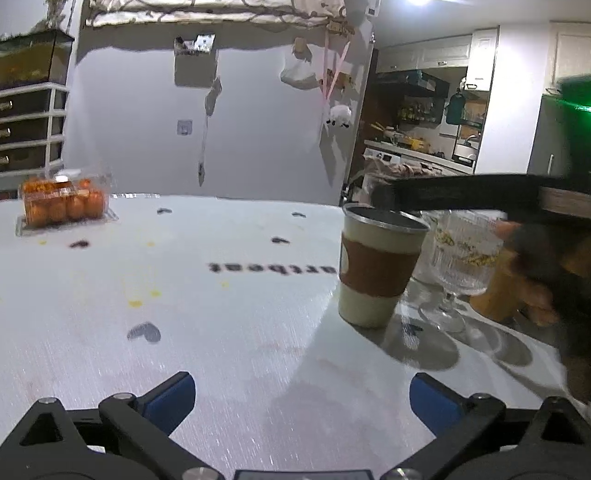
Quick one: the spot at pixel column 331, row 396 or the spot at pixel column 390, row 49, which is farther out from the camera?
spot at pixel column 390, row 49

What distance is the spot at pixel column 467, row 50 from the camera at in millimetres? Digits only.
2132

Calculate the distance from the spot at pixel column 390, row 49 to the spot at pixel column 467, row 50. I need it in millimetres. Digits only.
1190

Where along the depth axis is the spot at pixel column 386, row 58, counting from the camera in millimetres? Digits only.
3220

